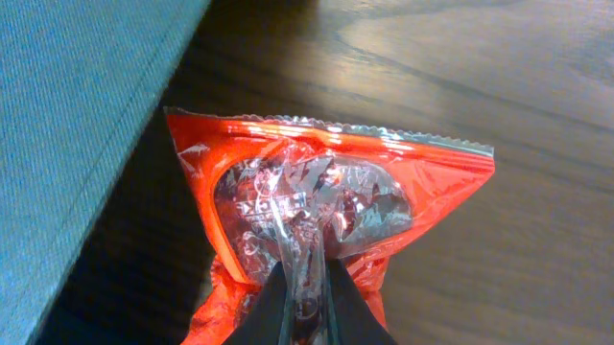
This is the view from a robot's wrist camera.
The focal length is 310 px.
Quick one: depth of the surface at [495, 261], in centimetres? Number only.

13.1

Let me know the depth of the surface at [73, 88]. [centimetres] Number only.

7.5

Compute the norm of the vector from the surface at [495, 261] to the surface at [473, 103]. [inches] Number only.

2.9

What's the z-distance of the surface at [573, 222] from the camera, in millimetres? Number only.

132

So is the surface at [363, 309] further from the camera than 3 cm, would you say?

Yep

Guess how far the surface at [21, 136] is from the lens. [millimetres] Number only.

72

